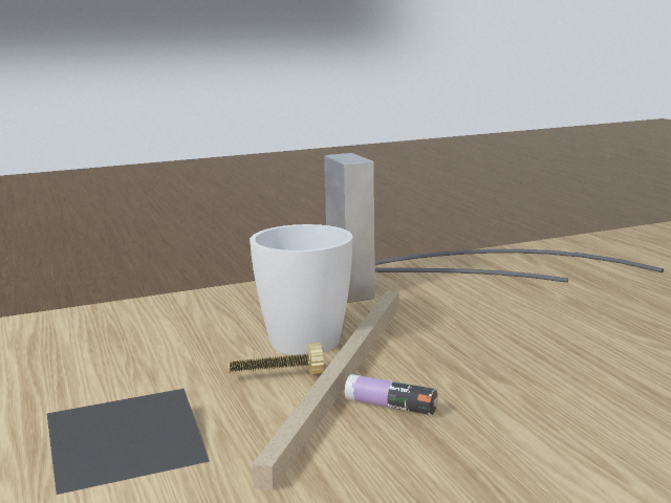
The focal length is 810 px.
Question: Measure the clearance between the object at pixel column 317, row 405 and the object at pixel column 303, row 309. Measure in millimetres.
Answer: 10 mm.

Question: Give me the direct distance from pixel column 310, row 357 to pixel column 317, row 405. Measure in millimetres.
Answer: 60 mm.

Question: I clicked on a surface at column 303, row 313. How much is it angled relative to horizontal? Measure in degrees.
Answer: 81°.

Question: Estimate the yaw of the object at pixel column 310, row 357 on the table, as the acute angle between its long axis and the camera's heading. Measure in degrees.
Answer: 80°.

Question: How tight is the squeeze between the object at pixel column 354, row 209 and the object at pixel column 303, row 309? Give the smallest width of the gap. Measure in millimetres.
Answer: 45 mm.

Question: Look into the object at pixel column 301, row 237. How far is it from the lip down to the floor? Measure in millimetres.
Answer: 69 mm.

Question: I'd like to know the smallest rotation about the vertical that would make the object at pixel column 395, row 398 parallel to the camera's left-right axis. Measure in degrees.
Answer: 24°.

